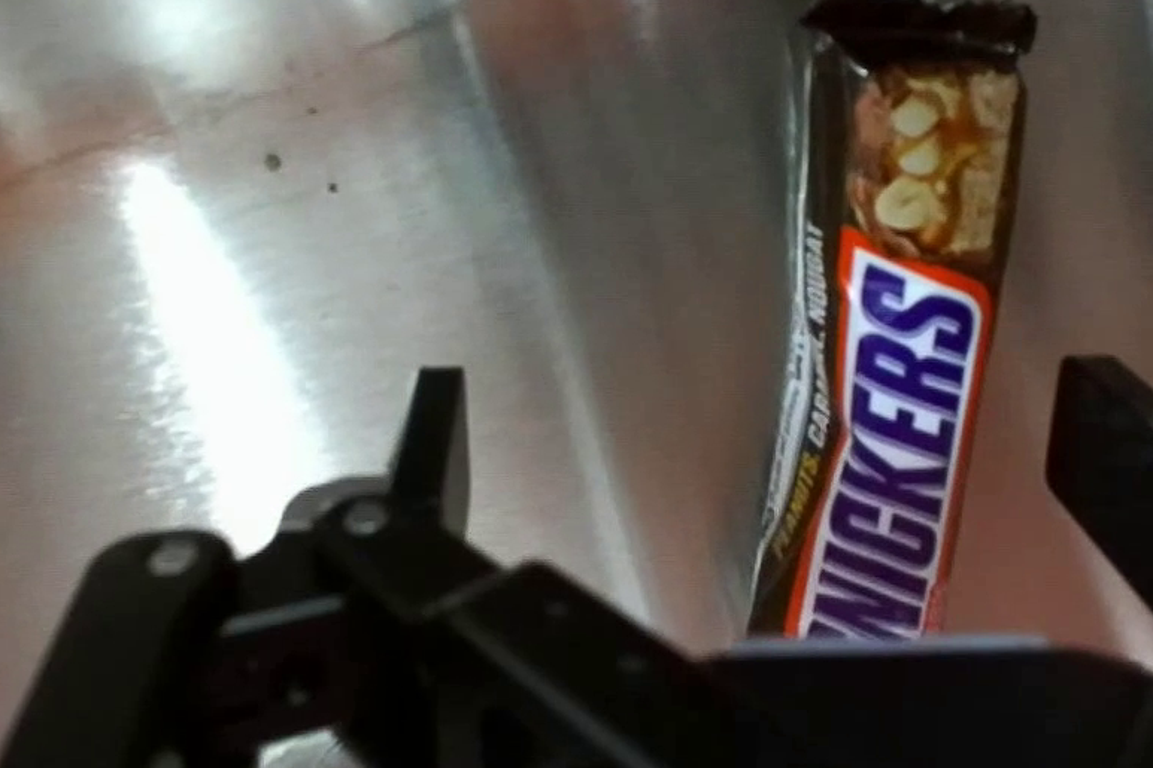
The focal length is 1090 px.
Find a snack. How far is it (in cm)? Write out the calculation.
Pixel: (912, 96)
Edge pixels: (794, 305), (990, 322)
Size in pixels = sqrt((990 - 794)^2 + (322 - 305)^2) = 197 px
Real size ≈ 2.9 cm
Depth = focal length * real size / size in pixels = 1090 * 2.9 / 197 = 16.0 cm
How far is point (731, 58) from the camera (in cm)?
17.9
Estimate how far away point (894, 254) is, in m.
0.16
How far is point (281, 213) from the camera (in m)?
0.19
